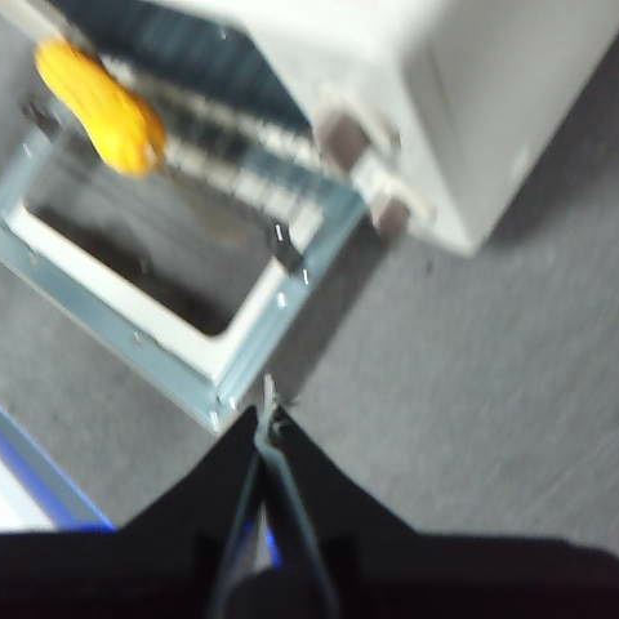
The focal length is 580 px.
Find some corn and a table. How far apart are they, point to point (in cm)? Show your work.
Corn: pixel (102, 105), depth ≈ 32.8 cm
Table: pixel (488, 388), depth ≈ 31.5 cm
Offset across the image ≈ 26.4 cm
Depth offset = 32.8 - 31.5 = 1.3 cm
Straight-line distance = √(offset across the image² + depth offset²) = √(26.4² + 1.3²) = 26.4 cm
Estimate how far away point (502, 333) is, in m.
0.319
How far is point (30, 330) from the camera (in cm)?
46.8
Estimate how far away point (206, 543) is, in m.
0.065
